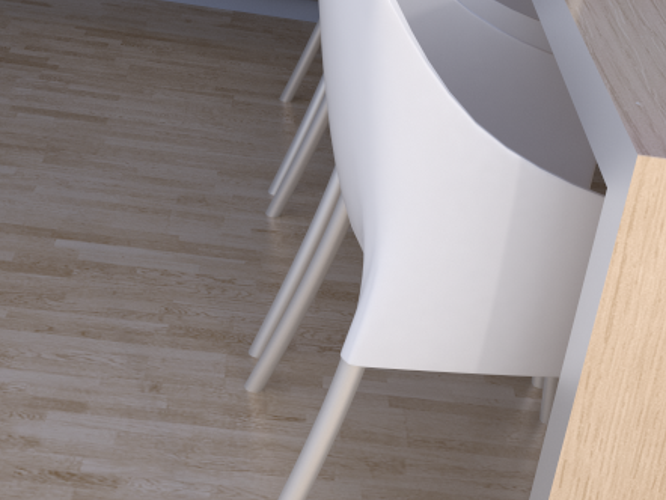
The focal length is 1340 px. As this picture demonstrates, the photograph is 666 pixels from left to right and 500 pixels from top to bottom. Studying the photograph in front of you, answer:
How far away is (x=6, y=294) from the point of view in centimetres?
218

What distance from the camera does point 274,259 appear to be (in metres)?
2.39

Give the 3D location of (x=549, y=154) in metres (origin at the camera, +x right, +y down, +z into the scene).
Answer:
(0.30, -0.13, 1.82)

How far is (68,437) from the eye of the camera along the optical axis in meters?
1.88

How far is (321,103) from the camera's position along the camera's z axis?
2409 millimetres

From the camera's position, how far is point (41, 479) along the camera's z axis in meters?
1.80

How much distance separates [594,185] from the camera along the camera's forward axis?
2867 millimetres

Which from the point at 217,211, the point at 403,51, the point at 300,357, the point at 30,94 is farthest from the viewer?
the point at 30,94

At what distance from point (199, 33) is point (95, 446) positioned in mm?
1683

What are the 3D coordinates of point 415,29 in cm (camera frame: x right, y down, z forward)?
(11, -29, 174)

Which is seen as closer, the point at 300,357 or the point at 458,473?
the point at 458,473

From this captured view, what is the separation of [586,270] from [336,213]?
611mm

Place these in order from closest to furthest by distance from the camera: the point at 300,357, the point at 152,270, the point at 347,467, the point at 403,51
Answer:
the point at 403,51 → the point at 347,467 → the point at 300,357 → the point at 152,270

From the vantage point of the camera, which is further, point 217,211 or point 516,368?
point 217,211

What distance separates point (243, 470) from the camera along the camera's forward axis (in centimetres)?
186

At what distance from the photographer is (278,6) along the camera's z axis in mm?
3533

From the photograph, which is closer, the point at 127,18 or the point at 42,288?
the point at 42,288

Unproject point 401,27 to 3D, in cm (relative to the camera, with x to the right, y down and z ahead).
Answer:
(7, -22, 129)

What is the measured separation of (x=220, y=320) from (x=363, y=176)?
832 mm

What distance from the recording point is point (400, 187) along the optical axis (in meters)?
1.37

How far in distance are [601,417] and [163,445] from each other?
77 cm

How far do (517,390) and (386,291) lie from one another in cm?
76

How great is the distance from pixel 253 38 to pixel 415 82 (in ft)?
6.93
